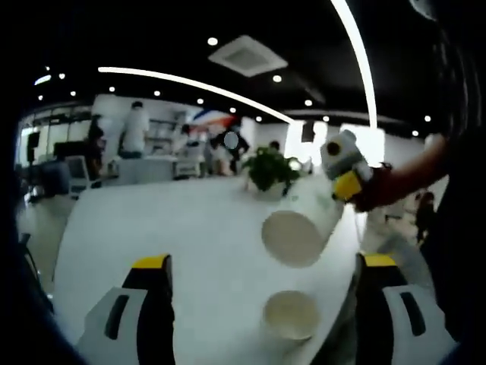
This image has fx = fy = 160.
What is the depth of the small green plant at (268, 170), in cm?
90.8
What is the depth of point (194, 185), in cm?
105.7
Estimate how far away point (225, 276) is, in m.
0.311
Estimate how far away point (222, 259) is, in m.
0.370
